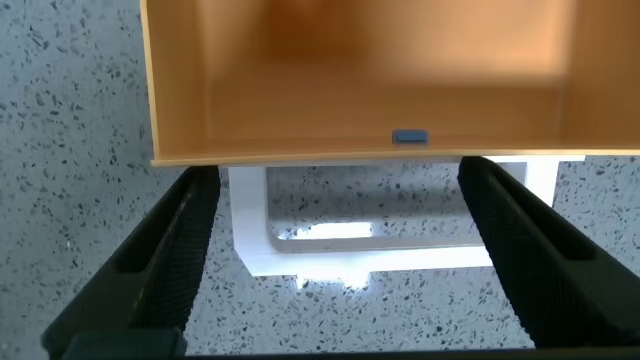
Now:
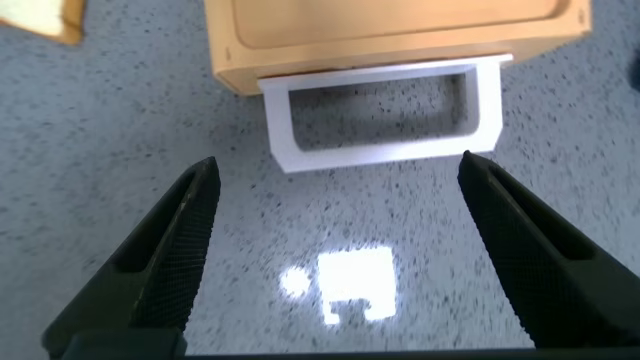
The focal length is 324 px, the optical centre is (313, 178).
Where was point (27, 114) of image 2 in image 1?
out of view
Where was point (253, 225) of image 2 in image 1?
hidden
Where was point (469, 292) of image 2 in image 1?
[468, 322]
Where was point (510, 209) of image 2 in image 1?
on the gripper
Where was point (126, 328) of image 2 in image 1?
on the gripper
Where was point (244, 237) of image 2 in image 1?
hidden
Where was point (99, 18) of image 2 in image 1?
out of view
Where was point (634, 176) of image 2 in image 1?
out of view
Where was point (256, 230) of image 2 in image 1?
hidden
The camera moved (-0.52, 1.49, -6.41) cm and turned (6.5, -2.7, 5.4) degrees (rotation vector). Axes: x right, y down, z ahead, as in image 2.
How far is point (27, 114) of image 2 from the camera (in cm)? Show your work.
In image 1: out of view, so can't triangulate
Estimated depth ~ 23.3 cm
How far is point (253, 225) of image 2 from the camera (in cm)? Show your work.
In image 1: hidden, so can't triangulate
Estimated depth ~ 24.4 cm
